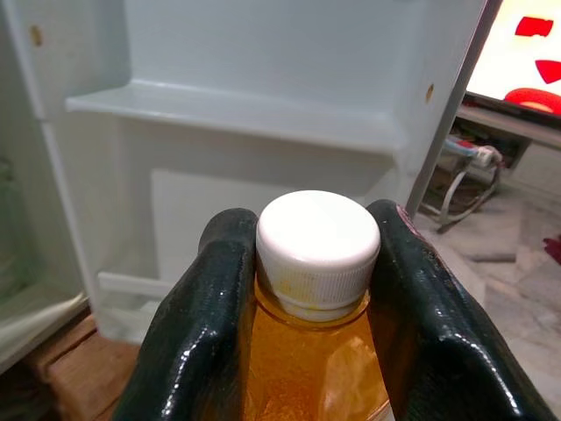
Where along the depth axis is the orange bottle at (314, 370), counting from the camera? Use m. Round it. That's 0.09 meters.
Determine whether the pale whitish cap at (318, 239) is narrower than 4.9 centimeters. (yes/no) yes
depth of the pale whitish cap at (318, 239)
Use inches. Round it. It's 3 inches away.
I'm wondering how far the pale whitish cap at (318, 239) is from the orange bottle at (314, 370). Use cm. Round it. 4 centimeters or so.
